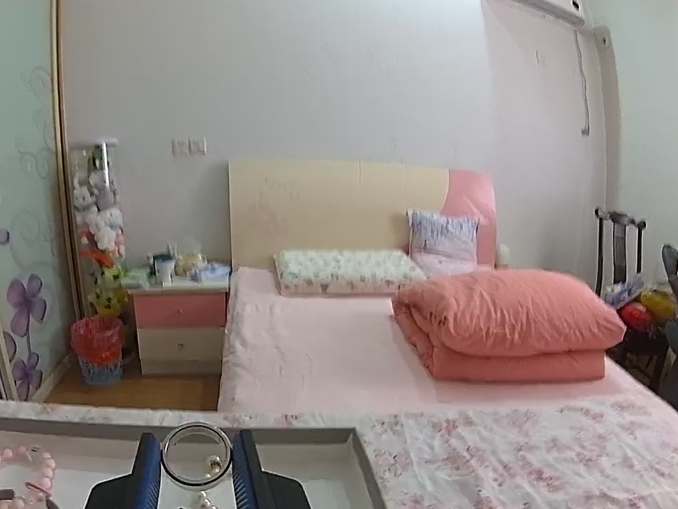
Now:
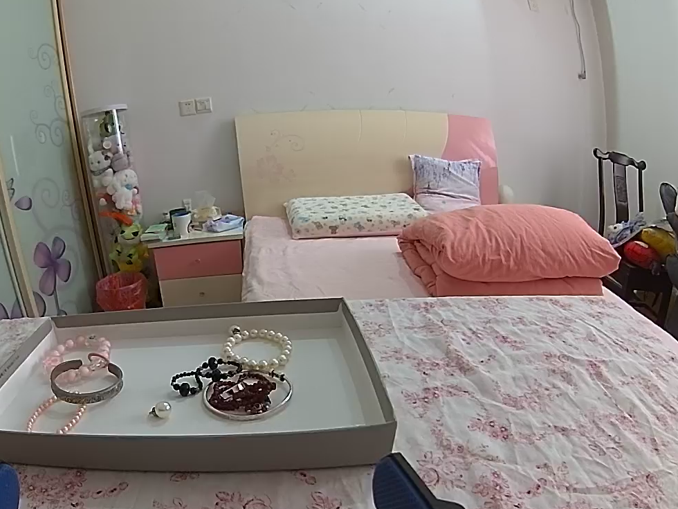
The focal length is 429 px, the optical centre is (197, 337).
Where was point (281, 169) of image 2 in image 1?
[273, 219]
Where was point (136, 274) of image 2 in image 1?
[114, 320]
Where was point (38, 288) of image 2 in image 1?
[9, 328]
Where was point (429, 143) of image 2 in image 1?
[428, 198]
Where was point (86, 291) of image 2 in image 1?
[61, 332]
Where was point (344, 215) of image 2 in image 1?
[337, 272]
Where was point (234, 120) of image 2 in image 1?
[228, 164]
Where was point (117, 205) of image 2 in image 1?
[99, 245]
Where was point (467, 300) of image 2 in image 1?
[493, 413]
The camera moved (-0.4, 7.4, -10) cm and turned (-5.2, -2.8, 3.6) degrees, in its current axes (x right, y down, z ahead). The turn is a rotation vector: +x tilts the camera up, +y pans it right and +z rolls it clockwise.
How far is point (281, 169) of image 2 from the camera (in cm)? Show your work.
Same point in image 1: (273, 219)
Lens distortion: too large to triangulate
Depth by eye ~ 208.0 cm
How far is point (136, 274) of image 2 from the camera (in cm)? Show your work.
Same point in image 1: (114, 320)
Lens distortion: small
Without the rotation = (114, 320) rotated by (5.2, 2.8, -3.6) degrees = (133, 286)
Shift in y = 286 - 274 = 12 px
Pixels from centre = 286 - 337 = -51 px
Depth = (focal length * move down - pixels from centre * move ahead) / shift = (429 * 7.4 - (-51) * (-10)) / 12 = (3174.6 - 510) / 12 = 2664.6 / 12 = 222.0 cm
